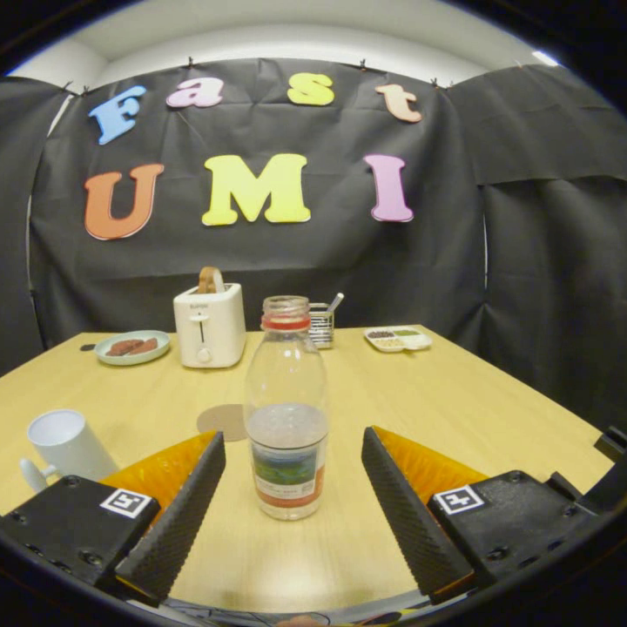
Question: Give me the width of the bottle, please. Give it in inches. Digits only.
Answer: 2.0

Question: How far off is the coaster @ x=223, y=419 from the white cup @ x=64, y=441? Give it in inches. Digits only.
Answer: 8.9

